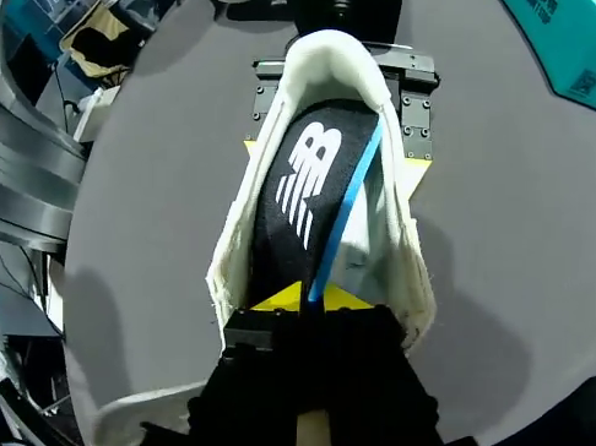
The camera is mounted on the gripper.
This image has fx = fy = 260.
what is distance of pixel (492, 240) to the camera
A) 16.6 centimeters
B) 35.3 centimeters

A

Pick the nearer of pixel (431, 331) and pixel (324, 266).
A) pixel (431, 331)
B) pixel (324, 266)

B

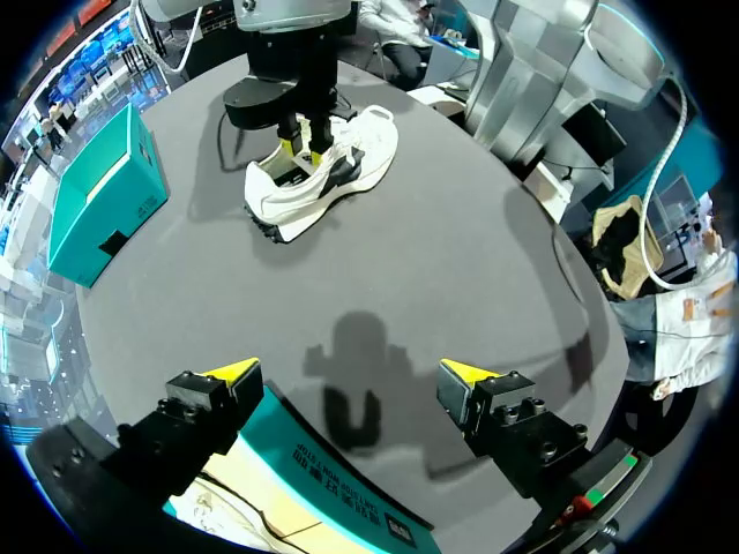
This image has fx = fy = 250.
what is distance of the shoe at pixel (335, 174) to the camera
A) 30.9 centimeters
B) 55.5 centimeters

A

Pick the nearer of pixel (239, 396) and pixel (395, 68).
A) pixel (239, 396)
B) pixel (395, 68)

A

